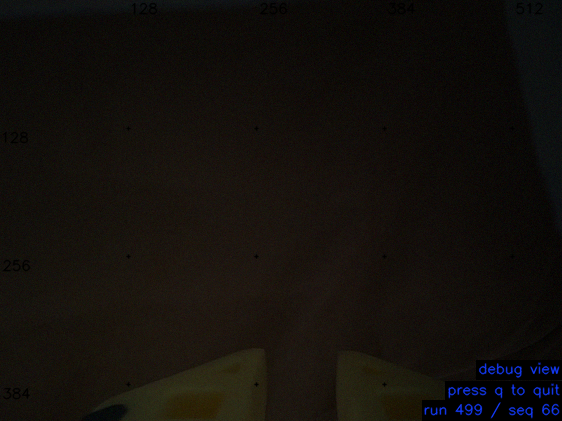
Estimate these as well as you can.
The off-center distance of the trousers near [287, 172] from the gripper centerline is 0.008 meters left.
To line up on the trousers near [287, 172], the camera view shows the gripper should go up.
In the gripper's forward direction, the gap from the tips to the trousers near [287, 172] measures 0.123 meters.
